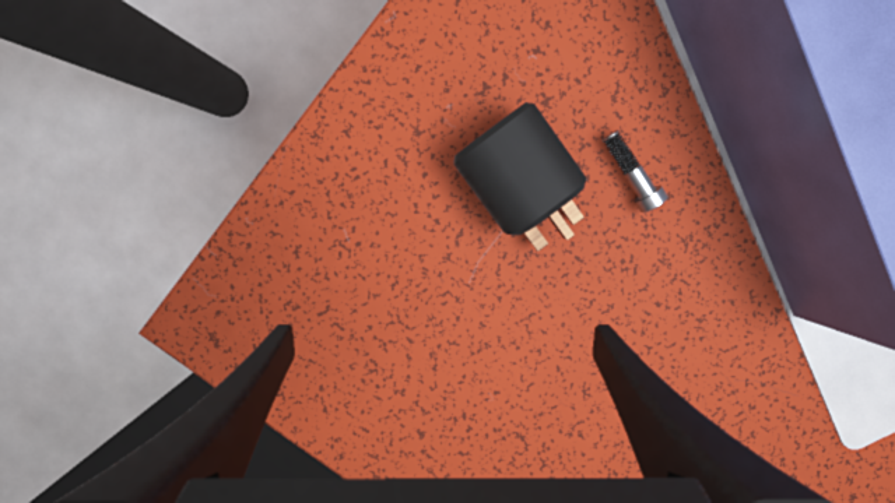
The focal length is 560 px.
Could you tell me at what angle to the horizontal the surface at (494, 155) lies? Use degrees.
7 deg
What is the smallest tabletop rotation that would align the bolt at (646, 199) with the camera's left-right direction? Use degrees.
55 deg
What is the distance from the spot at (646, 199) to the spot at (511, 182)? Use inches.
3 inches
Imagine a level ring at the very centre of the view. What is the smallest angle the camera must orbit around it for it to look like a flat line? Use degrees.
83 deg
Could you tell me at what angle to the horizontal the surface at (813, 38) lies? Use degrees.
0 deg
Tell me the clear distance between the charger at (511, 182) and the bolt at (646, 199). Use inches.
1 inch
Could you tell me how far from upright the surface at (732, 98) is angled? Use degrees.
0 deg
